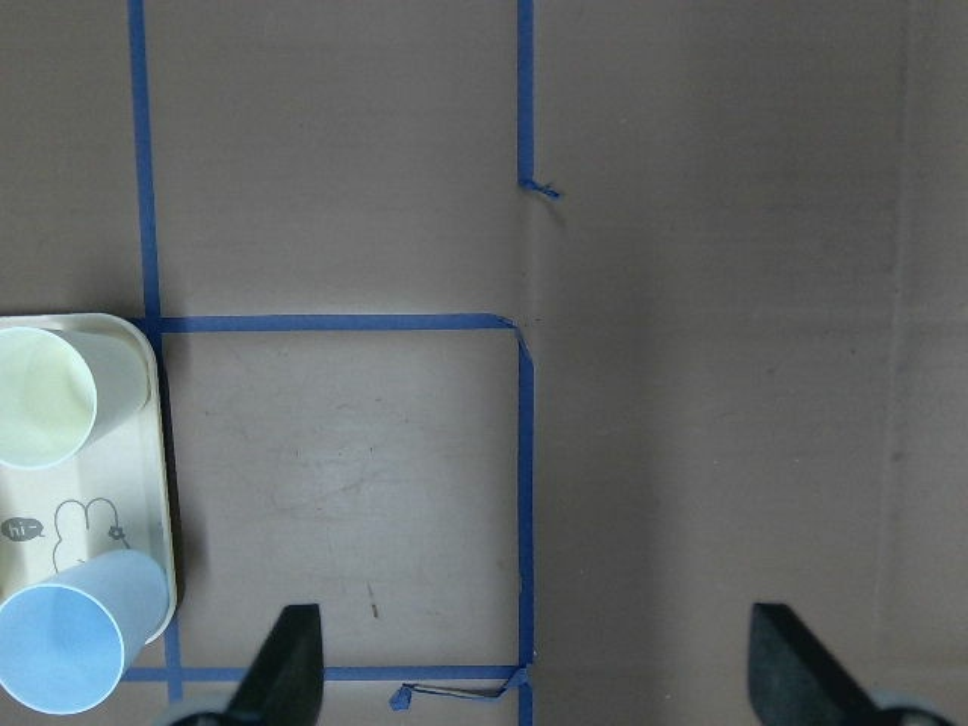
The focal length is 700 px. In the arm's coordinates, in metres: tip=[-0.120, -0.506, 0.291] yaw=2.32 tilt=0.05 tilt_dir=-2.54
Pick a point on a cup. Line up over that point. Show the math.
Cup: at (76, 628)
Spot straight below the gripper: (507, 425)
Offset right in the image: about -0.279 m
Offset up in the image: about -0.124 m
Image right, in the arm's axes = (cos(yaw), sin(yaw)) = (cos(2.32), sin(2.32)) = (-0.681, 0.732)
Image up, in the arm's axes = (-sin(yaw), cos(yaw)) = (-0.732, -0.681)
Move = offset right * image right + offset up * image up = -0.279 * (-0.681, 0.732) + (-0.124) * (-0.732, -0.681) = (0.281, -0.120) m
Goal = tip + move = (-0.120, -0.506) + (0.281, -0.120) = (0.161, -0.626) m
Length of the move = sqrt(0.281^2 + (-0.120)^2) = 0.306 m
Lined up already (within 0.02 m)? 0.306 >= 0.02, so no
